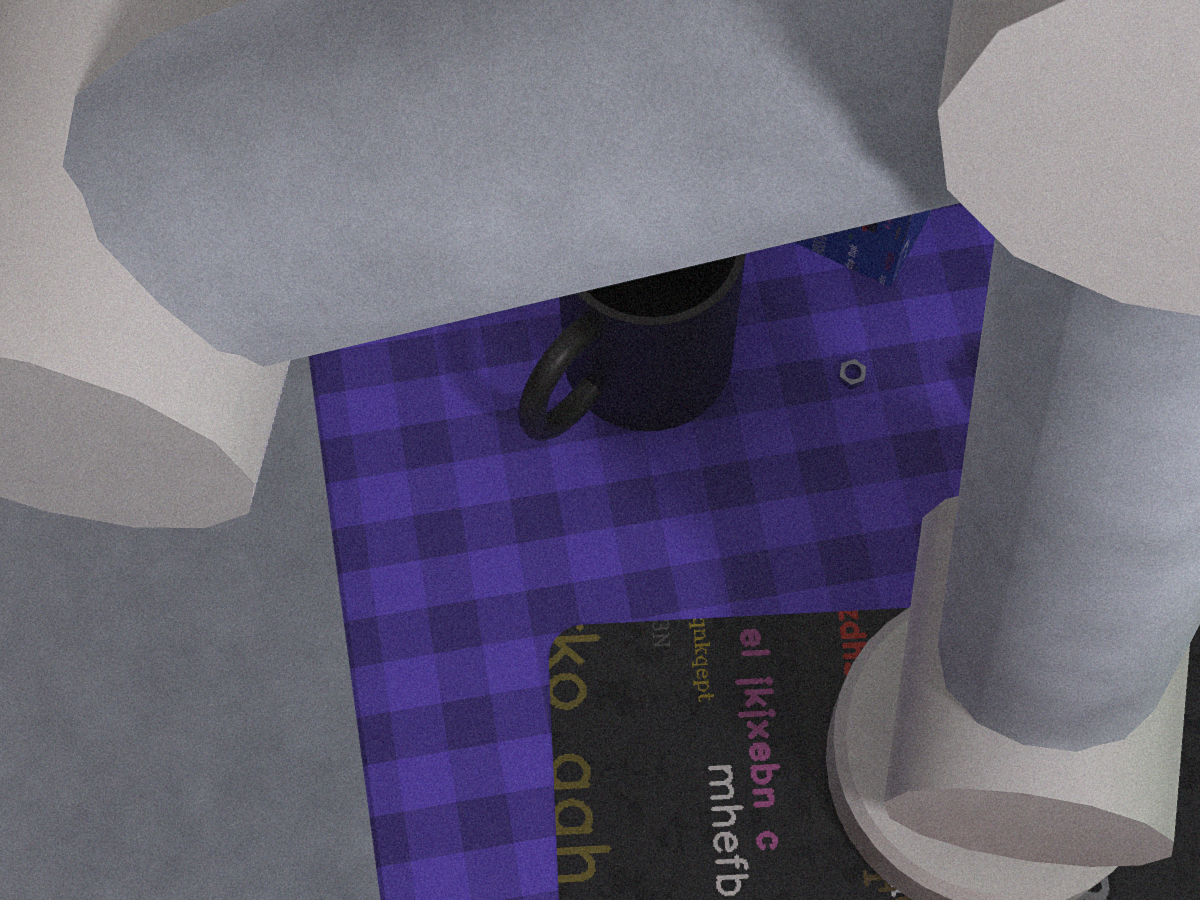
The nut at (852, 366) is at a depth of 30.4 in.
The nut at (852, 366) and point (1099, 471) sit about 15.5 in from each other.
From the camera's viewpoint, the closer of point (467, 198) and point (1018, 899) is point (467, 198).
